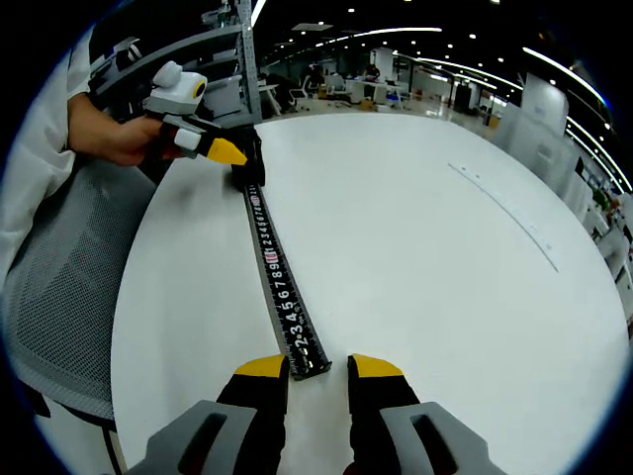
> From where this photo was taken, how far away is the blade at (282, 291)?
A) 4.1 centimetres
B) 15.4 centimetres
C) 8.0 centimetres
B) 15.4 centimetres
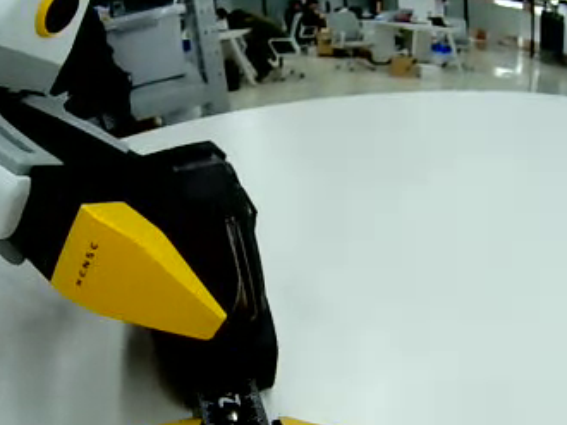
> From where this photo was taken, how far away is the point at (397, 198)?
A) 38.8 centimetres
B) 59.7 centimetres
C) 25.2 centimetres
C) 25.2 centimetres
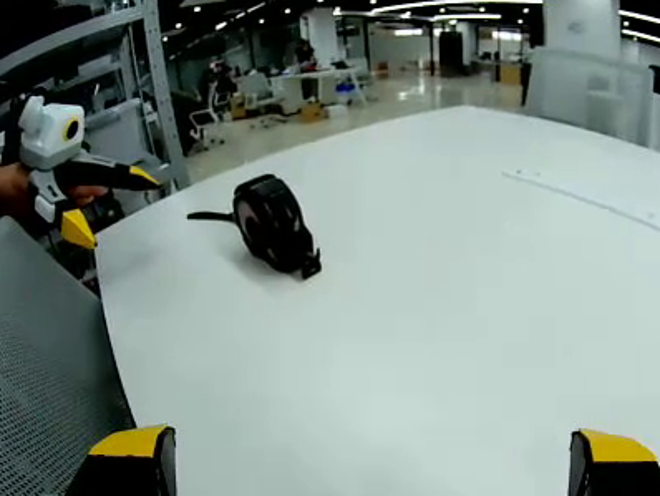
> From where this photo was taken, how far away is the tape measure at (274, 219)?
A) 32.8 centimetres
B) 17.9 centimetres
A) 32.8 centimetres
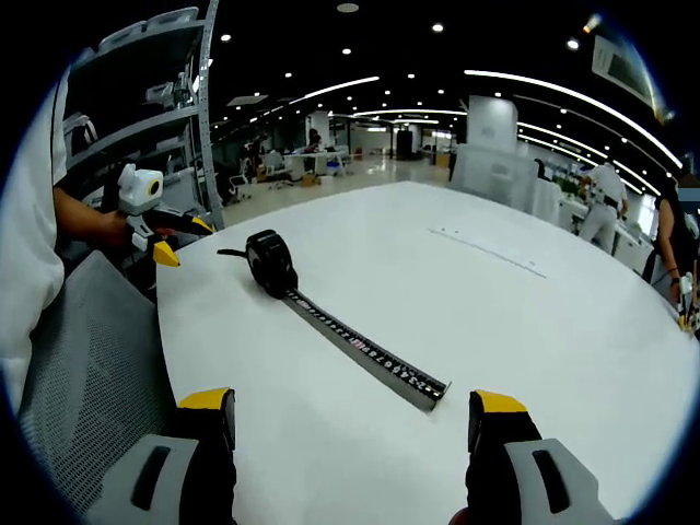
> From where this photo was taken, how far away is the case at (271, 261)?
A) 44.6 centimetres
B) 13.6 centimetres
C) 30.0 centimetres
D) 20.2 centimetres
C) 30.0 centimetres
